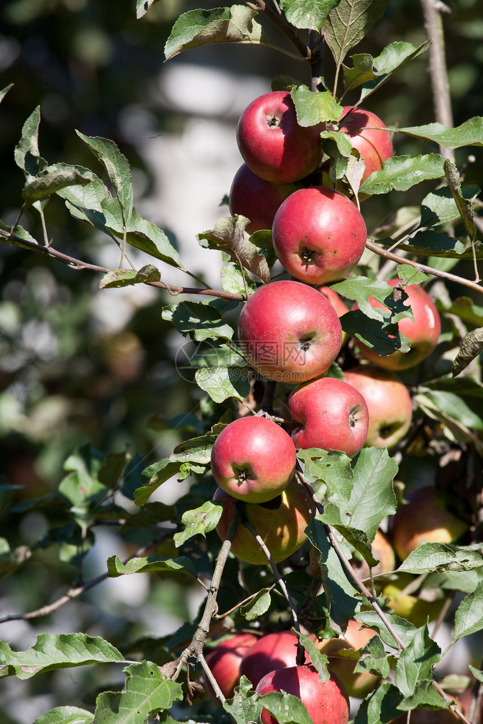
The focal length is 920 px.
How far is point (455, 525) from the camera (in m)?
0.862
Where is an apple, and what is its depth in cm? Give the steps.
Location: (289, 331)
Edges: (247, 300), (331, 363)
Size in the image = sqrt((331 - 247)**2 + (363 - 300)**2) = 105 px
Actual size ~ 7.2 cm
Depth = focal length * actual size / size in the image = 920 * 7.2 / 105 = 63.1 cm
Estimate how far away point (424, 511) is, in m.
0.859
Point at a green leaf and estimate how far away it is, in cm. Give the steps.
Location: (335, 574)
Edges: (317, 516), (346, 627)
Size in the image = sqrt((346 - 317)**2 + (627 - 516)**2) = 115 px
Actual size ~ 7.7 cm
Depth = focal length * actual size / size in the image = 920 * 7.7 / 115 = 61.6 cm
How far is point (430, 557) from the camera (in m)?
0.627
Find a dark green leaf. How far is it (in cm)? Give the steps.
Location: (214, 29)
Edges: (168, 37), (257, 22)
Size in the image = sqrt((257 - 168)**2 + (37 - 22)**2) = 90 px
Actual size ~ 6.3 cm
Depth = focal length * actual size / size in the image = 920 * 6.3 / 90 = 64.4 cm
